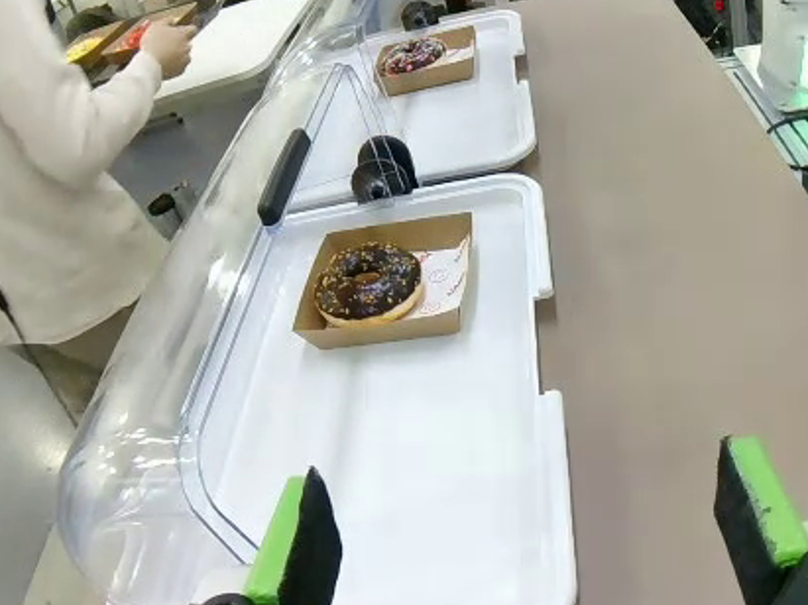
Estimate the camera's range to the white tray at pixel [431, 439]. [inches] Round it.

Maybe 19 in.

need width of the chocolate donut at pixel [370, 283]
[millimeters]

About 91 mm.

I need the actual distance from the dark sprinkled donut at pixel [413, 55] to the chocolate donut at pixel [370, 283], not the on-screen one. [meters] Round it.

Approximately 0.46 m.

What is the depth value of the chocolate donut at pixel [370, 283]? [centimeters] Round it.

59 cm from the camera.

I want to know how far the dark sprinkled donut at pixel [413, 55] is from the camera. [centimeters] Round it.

94 cm, roughly.

